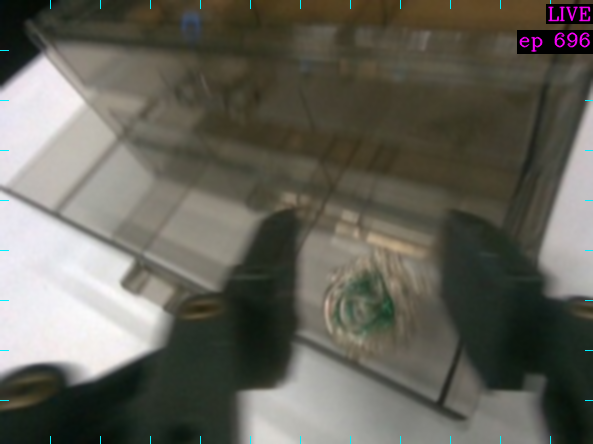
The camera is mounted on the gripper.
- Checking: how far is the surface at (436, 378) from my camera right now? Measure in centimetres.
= 15.1
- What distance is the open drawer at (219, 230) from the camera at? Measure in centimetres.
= 23.2
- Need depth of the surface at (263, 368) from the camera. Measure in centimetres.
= 7.9
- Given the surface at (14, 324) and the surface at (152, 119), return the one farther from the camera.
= surface at (14, 324)
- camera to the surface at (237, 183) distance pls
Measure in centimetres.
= 21.8
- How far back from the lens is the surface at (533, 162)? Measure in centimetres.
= 10.4
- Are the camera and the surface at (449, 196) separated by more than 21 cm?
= no
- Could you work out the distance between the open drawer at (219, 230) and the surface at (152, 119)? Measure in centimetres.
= 6.7
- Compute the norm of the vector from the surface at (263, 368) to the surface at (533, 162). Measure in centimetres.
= 8.7
